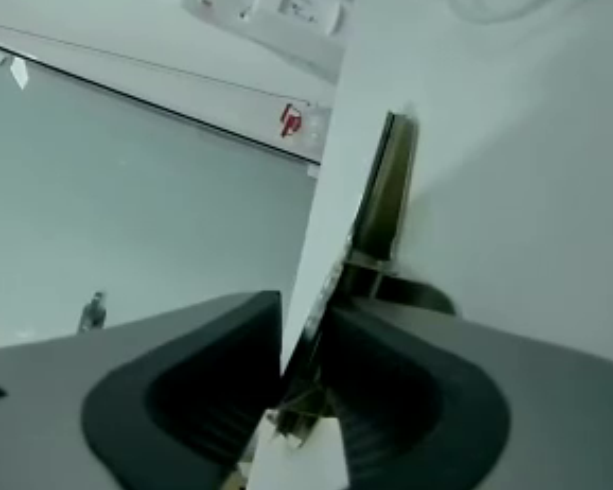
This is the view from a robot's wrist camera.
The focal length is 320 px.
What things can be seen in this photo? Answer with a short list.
dark gripper fingers, a long thin shiny object, pale surfaces, clear packaging, a small red mark

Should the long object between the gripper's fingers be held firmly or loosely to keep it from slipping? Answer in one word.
firmly

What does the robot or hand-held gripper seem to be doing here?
gripping a long, thin object

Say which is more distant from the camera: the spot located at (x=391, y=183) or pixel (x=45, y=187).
Pixel (x=45, y=187).

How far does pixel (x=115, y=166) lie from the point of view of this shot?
101.8 centimeters.

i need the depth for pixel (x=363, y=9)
21.0 centimeters.

